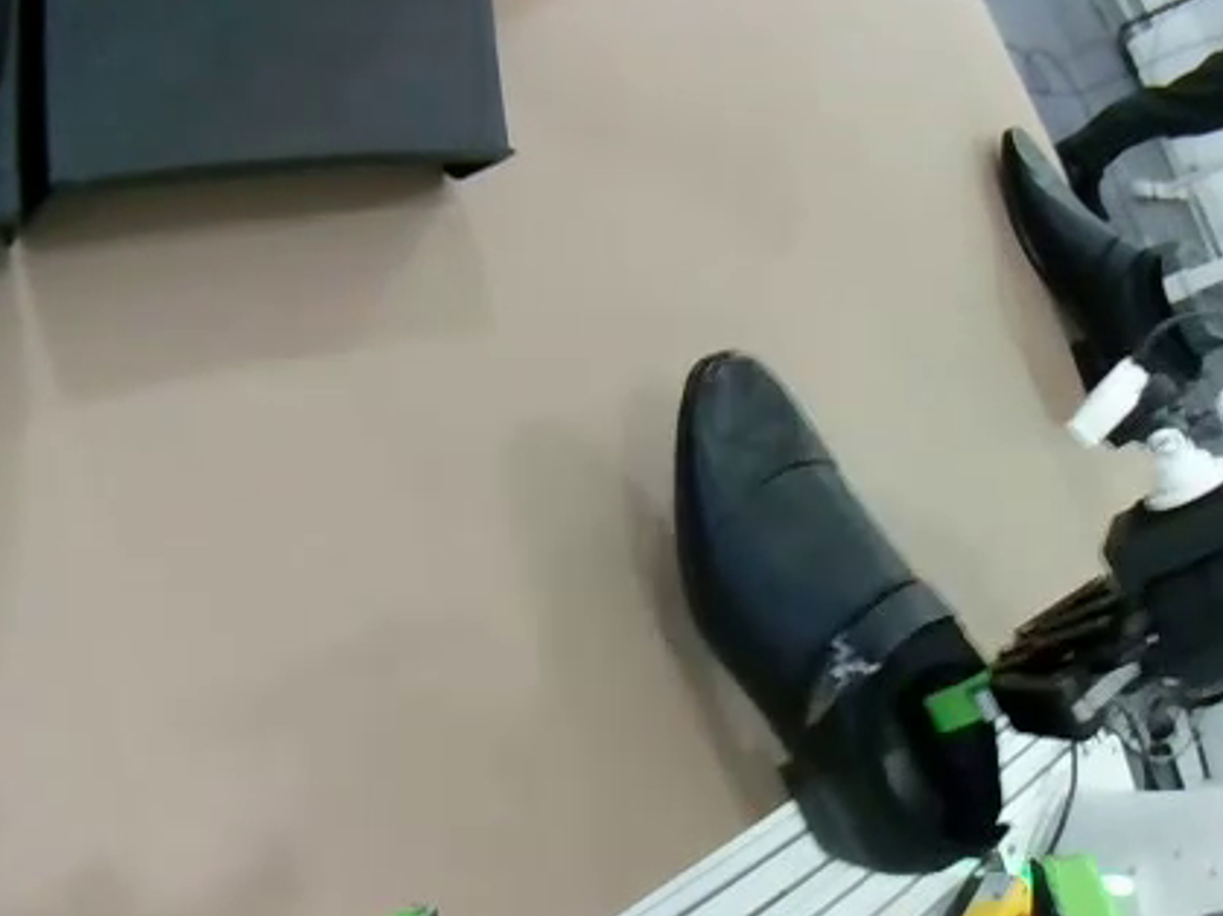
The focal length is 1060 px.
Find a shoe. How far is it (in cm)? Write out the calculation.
Pixel: (812, 608)
Edge pixels: (691, 374), (959, 859)
Size in the image = √((959 − 691)² + (859 − 374)²) = 554 px
Physical size ≈ 27.1 cm
Distance from the camera = focal length × physical size / size in the image = 1060 × 27.1 / 554 = 51.9 cm
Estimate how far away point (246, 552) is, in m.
0.41
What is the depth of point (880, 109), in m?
0.76
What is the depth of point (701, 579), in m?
0.51
